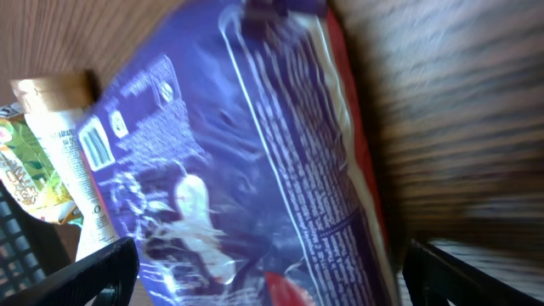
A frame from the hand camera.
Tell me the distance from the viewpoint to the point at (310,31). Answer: 7.0 cm.
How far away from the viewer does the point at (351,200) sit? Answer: 7.7 cm.
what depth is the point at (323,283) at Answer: 7.8 cm.
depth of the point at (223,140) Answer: 7.6 cm.
